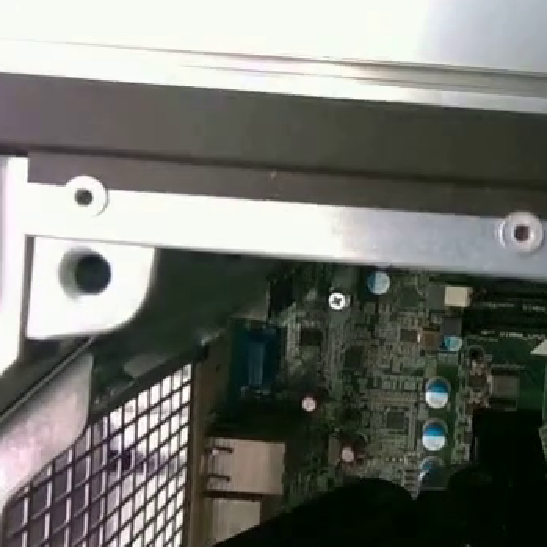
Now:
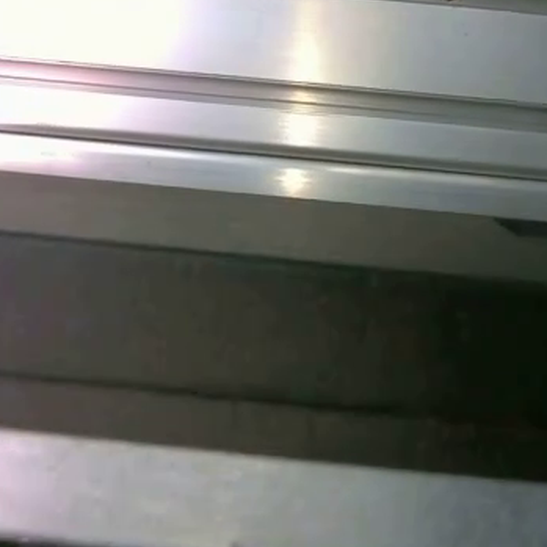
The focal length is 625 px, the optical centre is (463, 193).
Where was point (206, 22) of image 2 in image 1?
[445, 20]
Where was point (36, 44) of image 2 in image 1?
[298, 42]
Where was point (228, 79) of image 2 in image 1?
[462, 69]
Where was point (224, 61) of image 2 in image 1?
[462, 54]
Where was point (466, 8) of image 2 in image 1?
out of view
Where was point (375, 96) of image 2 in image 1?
out of view
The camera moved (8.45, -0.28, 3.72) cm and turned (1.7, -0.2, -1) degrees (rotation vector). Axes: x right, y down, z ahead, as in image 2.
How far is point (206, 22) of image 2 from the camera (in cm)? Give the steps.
Same point in image 1: (445, 20)
Lens distortion: small
Corrected for the turn = (445, 20) rotated by (-1.7, 0.2, 1) degrees = (450, 40)
Parallax in x = 450 - 206 = 244 px
Pixels from centre = 450 - 463 = -13 px
Depth = (focal length * move right - pixels from centre * move ahead) / parallax = (625 * 8.45 - (-13) * 3.72) / 244 = (5281.25 - (-48.36)) / 244 = 5329.61 / 244 = 21.8 cm
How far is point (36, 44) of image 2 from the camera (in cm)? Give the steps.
Same point in image 1: (298, 42)
Lens distortion: too large to triangulate
Depth: about 21.5 cm
